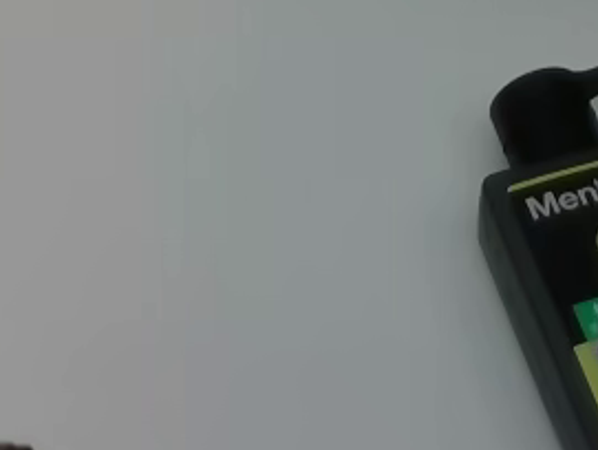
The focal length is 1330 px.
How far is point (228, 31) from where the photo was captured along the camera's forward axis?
0.49m

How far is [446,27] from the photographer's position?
1.603ft

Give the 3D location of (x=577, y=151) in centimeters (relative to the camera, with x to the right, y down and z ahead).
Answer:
(8.5, -2.2, 40.2)

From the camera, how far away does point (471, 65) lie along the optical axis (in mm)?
478

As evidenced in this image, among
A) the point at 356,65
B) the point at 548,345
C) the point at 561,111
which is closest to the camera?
the point at 548,345

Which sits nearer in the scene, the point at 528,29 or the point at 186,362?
the point at 186,362

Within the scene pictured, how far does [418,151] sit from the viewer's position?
0.46m

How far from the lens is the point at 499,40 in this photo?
19.04 inches

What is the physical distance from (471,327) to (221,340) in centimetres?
7.8

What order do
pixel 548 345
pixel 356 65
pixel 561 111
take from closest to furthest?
pixel 548 345 → pixel 561 111 → pixel 356 65

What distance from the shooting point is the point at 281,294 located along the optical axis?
43.0 cm

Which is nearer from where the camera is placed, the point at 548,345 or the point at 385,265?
the point at 548,345

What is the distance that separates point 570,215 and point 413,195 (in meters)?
0.07

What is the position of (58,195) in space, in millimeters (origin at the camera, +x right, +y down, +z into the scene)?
(-80, -10, 458)

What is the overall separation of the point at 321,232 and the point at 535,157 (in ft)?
0.25

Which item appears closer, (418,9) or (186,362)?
(186,362)

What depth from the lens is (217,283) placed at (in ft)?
1.42

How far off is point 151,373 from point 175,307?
2.4 centimetres

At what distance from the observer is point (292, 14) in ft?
1.63

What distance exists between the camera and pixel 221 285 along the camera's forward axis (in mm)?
433

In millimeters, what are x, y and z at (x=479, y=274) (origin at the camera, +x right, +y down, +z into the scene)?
(58, 16, 429)

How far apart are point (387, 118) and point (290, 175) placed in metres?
0.04
